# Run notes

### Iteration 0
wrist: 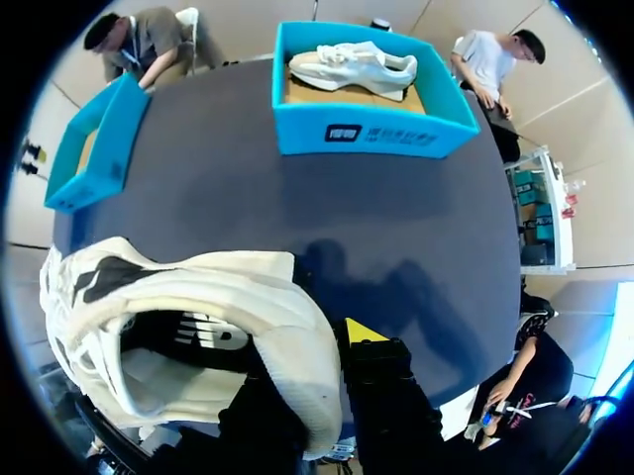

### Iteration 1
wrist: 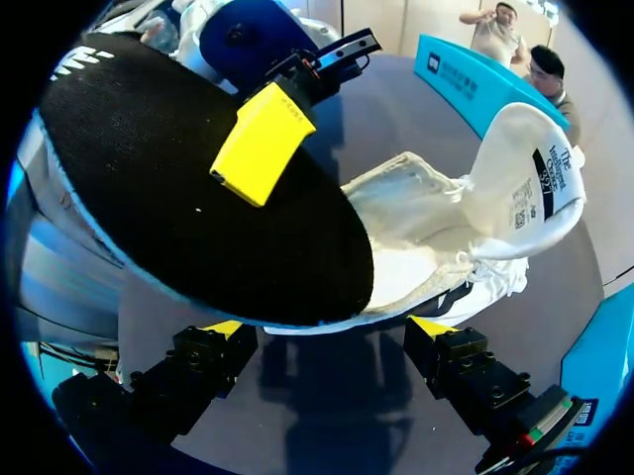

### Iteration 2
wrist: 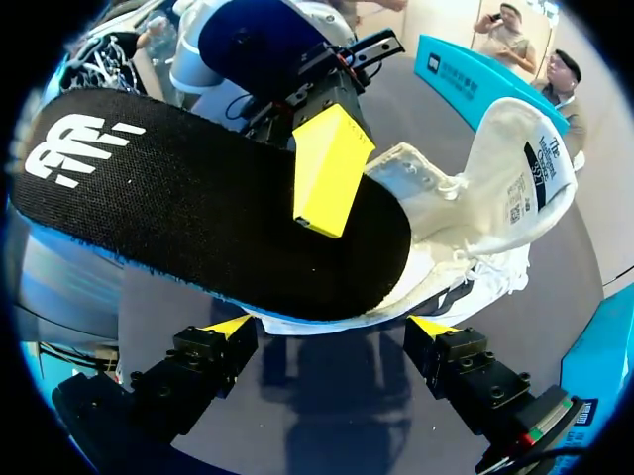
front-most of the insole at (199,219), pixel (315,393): insole at (199,219)
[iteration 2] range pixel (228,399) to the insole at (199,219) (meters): 0.196
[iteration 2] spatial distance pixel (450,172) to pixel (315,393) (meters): 0.312
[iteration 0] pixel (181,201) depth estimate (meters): 0.323
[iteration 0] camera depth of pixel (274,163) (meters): 0.358
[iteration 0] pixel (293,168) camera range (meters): 0.363
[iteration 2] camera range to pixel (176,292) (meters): 0.190
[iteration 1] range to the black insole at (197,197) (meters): 0.044
